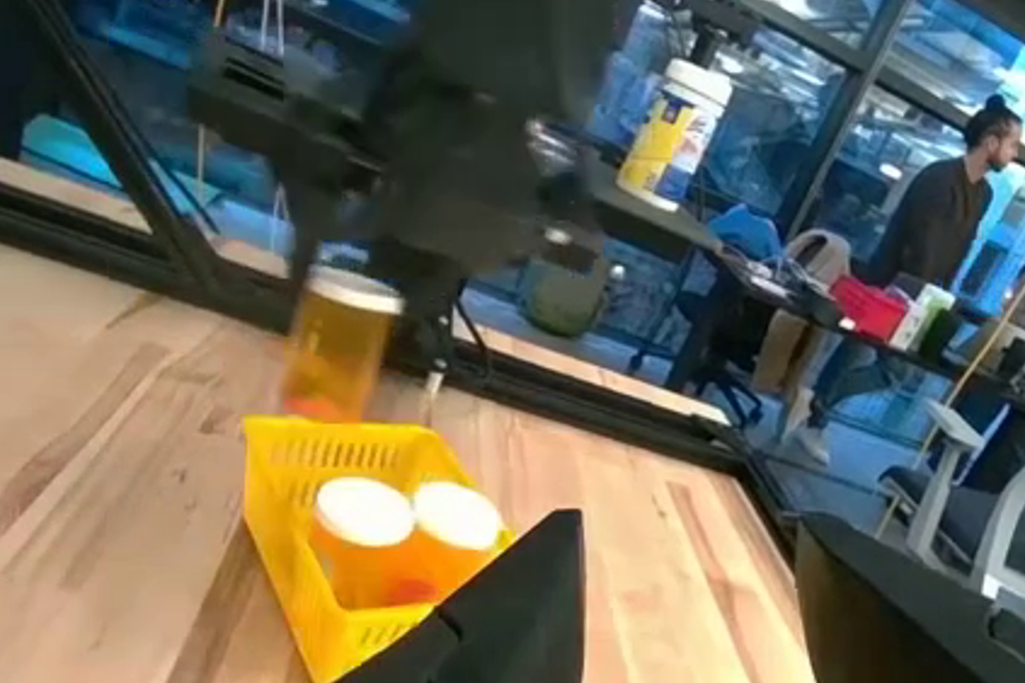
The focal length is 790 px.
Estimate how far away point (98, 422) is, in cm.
43.8
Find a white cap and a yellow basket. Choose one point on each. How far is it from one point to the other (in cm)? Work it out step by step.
White cap: pixel (362, 509), depth ≈ 35.7 cm
Yellow basket: pixel (304, 451), depth ≈ 42.7 cm
Difference across the image ≈ 6.0 cm
Depth difference = 42.7 − 35.7 = 7.0 cm
Total distance = √(difference across the image² + depth difference²) = √(6.0² + 7.0²) = 9.2 cm
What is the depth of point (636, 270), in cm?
358.4
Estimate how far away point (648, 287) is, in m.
3.603
